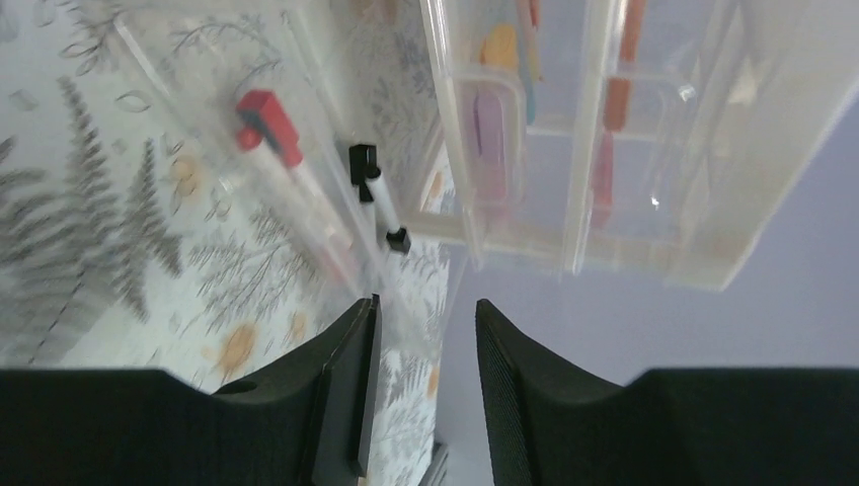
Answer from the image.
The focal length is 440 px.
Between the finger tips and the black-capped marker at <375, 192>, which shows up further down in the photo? the finger tips
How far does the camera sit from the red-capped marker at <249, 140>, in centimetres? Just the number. 16.6
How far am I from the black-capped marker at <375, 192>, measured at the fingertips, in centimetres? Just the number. 11.2
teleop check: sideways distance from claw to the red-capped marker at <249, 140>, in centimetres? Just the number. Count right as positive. -6.8
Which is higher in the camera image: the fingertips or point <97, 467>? the fingertips
